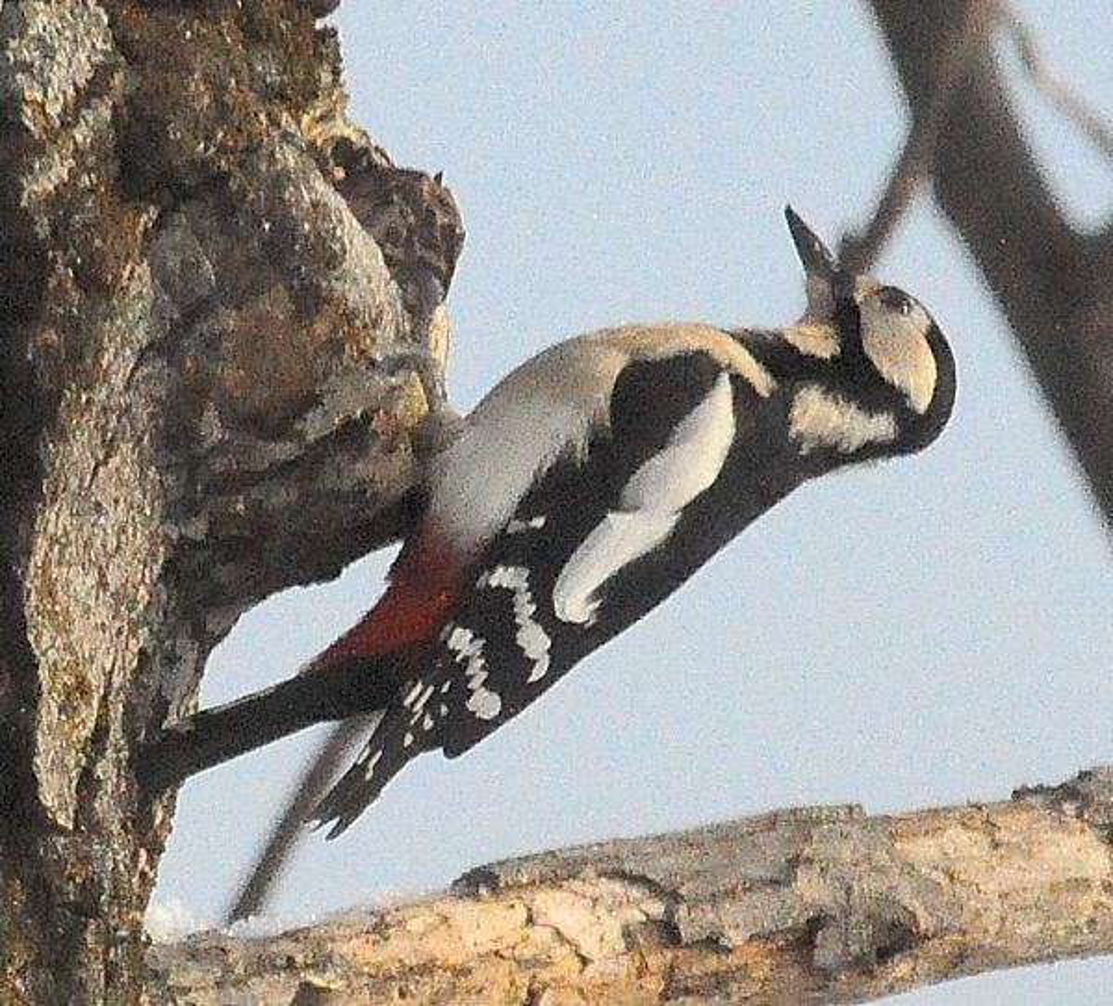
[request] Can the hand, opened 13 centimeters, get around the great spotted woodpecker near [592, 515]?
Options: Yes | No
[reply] Yes
